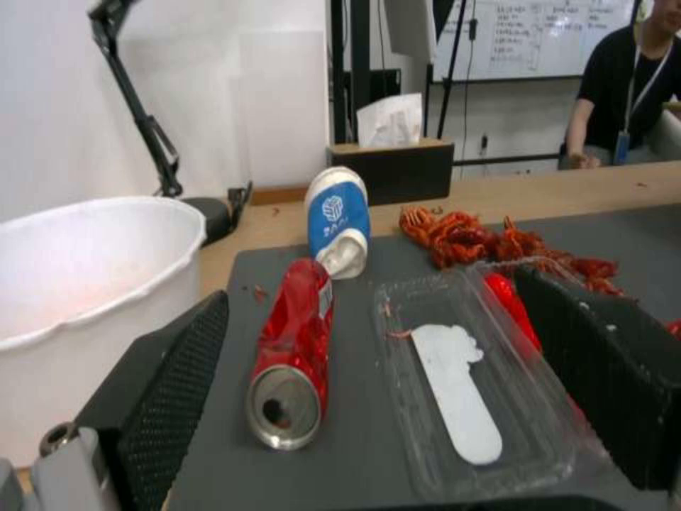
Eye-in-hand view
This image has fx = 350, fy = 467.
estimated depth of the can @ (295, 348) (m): 0.248
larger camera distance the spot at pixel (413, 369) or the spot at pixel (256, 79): spot at pixel (256, 79)
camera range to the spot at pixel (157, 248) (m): 0.380
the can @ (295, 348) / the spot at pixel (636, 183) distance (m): 0.798
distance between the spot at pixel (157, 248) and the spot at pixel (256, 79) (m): 0.354
